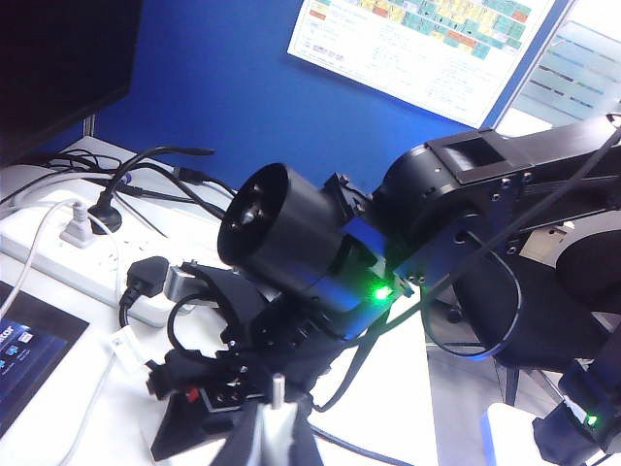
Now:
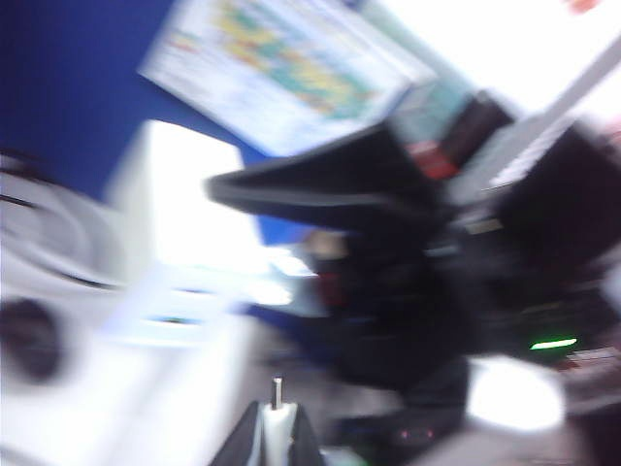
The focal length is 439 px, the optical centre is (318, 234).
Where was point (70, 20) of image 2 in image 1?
[215, 15]
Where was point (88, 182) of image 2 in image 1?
[242, 174]
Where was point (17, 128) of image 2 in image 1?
[177, 133]
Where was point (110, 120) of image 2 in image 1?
[257, 107]
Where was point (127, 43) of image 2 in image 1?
[268, 24]
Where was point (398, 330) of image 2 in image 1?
out of view
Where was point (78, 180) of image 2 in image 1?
[232, 173]
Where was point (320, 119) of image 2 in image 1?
[466, 56]
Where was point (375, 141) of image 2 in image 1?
out of view
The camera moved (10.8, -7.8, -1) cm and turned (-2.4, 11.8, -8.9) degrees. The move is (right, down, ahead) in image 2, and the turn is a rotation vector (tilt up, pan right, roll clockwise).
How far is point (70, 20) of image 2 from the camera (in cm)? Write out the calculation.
Same point in image 1: (215, 15)
Lens distortion: small
Corrected for the turn = (215, 15) rotated by (2.4, -11.8, 8.9) degrees = (151, -46)
Disparity in x = 151 − 70 = 81 px
Pixels from centre = 151 − 318 = -167 px
Depth = (focal length × move right − pixels from centre × move ahead) ÷ disparity = (439 × 10.8 − (-167) × (-1)) ÷ 81 = (4741.2 − 167) ÷ 81 = 4574.2 ÷ 81 = 56.5 cm
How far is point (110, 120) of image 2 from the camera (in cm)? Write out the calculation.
Same point in image 1: (257, 107)
Lens distortion: small
Corrected for the turn = (257, 107) rotated by (2.4, -11.8, 8.9) degrees = (183, 65)
Disparity in x = 183 − 110 = 73 px
Pixels from centre = 183 − 318 = -135 px
Depth = (focal length × move right − pixels from centre × move ahead) ÷ disparity = (439 × 10.8 − (-135) × (-1)) ÷ 73 = (4741.2 − 135) ÷ 73 = 4606.2 ÷ 73 = 63.1 cm
